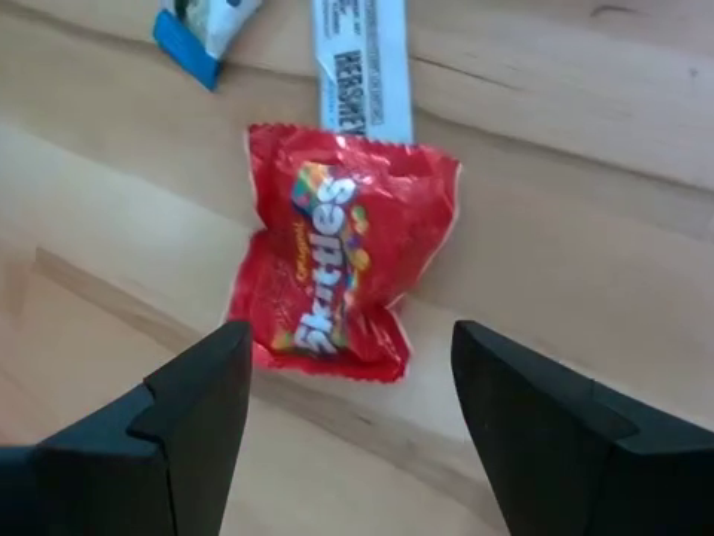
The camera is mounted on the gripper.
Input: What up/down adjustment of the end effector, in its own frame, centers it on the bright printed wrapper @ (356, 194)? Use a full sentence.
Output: For the arm to point straight at the bright printed wrapper @ (356, 194), its up/down shift in the gripper's own frame is 0.026 m up.
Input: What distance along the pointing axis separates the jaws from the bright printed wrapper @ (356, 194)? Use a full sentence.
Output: Moving straight along its axis, the tool tip reaches the level of the bright printed wrapper @ (356, 194) after 0.043 m.
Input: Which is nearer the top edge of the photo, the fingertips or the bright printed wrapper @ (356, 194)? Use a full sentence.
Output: The bright printed wrapper @ (356, 194) is closer to the top edge than the fingertips.
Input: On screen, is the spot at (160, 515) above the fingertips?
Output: No.
